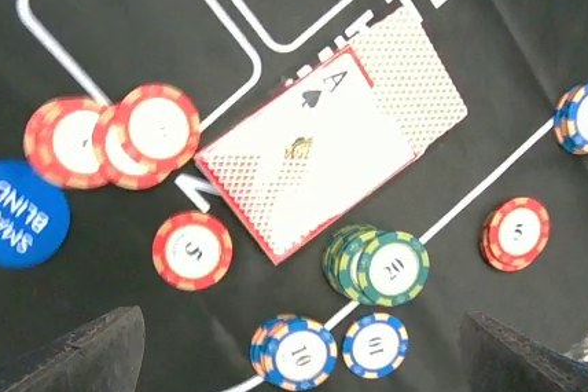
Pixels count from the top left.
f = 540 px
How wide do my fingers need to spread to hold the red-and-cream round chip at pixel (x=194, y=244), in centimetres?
About 3.9 cm
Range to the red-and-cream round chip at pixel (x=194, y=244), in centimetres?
About 27.2 cm
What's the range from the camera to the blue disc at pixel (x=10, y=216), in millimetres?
About 246 mm
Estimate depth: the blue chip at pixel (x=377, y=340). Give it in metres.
About 0.309 m
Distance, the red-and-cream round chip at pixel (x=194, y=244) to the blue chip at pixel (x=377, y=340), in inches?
About 4.6 in
